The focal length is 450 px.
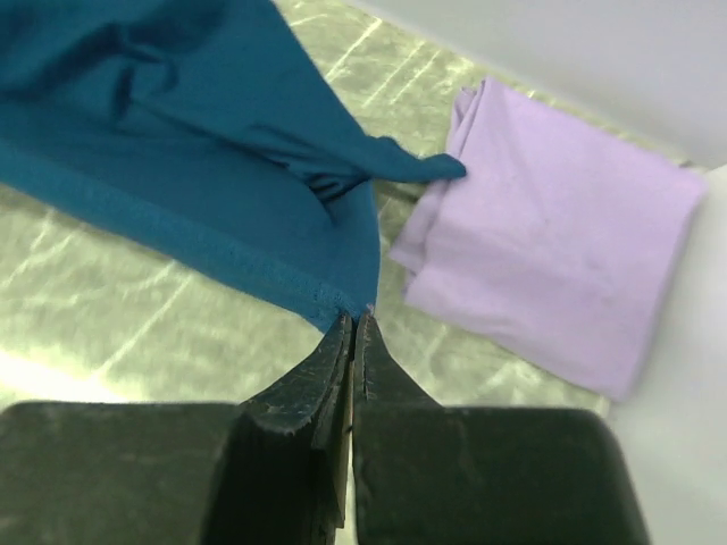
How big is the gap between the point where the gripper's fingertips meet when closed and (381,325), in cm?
24.1

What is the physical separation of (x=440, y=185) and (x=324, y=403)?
13.02 inches

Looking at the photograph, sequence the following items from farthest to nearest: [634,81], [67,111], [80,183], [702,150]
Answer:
[702,150] → [634,81] → [67,111] → [80,183]

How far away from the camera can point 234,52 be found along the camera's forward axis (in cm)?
38.3

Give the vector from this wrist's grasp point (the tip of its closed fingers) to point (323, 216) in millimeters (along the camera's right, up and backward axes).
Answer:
(-35, 63, -220)

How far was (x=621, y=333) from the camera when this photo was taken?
391 millimetres

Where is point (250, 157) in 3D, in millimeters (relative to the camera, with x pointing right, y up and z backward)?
(-103, 96, -378)

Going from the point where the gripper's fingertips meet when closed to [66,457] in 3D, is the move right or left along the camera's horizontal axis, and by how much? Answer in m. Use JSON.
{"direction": "left", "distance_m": 0.017}

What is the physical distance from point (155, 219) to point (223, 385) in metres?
0.144

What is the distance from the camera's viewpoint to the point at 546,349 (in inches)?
15.07

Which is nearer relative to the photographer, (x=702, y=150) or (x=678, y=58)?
(x=678, y=58)

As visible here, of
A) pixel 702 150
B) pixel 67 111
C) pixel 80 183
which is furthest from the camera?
pixel 702 150

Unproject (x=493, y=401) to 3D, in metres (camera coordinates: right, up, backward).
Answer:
(0.107, -0.116, -0.392)

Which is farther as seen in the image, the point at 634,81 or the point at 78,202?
the point at 634,81

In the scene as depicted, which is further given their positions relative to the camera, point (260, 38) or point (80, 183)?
point (260, 38)

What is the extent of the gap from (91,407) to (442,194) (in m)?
0.370

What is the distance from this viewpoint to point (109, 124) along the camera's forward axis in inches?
14.21

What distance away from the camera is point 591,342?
386mm

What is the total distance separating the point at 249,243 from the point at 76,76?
20.6 cm

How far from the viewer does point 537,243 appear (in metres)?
0.390

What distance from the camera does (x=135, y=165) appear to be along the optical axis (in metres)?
0.350

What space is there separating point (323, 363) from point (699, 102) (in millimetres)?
437

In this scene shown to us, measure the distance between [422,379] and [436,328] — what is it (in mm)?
46

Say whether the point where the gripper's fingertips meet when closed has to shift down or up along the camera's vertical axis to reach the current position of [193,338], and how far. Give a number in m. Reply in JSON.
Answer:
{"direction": "down", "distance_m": 0.039}

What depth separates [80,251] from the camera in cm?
36.7

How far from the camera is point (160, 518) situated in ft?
0.095

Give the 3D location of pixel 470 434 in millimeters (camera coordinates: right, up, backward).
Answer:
(7, -12, -32)
